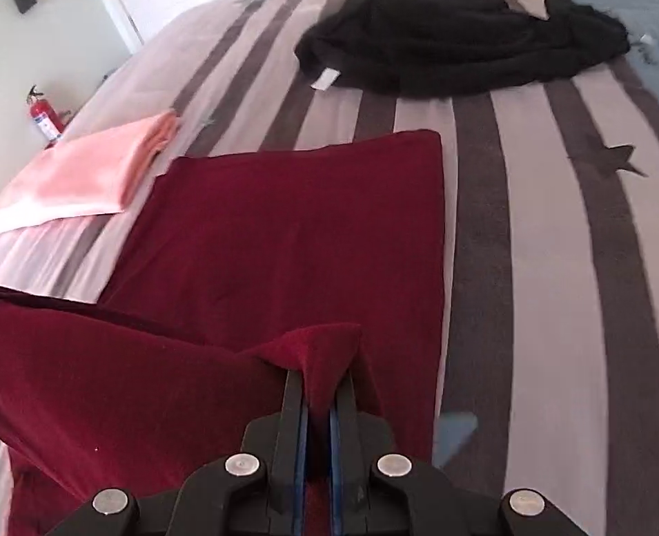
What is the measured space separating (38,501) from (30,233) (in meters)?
0.39

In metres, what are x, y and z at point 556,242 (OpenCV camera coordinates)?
(0.162, -0.019, 0.275)

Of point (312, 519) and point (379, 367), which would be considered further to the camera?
point (379, 367)

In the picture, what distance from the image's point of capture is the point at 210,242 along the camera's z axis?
1.111 ft

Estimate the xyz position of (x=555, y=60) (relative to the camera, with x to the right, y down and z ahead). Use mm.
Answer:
(250, -228, 385)

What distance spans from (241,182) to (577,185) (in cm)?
29.2

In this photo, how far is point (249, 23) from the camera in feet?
2.36

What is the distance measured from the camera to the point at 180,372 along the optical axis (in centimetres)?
14.7

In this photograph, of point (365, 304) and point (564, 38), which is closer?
point (365, 304)

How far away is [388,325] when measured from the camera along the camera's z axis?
0.26 metres

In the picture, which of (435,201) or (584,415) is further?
(435,201)

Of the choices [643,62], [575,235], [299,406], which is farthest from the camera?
[643,62]

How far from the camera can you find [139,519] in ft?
0.20

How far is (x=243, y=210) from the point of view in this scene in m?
0.35

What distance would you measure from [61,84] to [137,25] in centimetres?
63.7

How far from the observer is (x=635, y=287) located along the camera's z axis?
0.24 metres

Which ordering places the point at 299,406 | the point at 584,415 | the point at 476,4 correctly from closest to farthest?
the point at 299,406 < the point at 584,415 < the point at 476,4

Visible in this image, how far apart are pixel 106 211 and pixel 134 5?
7.558ft

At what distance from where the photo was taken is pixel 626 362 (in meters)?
0.21

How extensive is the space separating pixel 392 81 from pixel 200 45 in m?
0.48

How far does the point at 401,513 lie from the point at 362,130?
1.279ft

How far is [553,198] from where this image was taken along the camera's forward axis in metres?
0.30

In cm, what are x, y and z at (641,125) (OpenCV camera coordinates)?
(31.0, -14.2, 32.5)
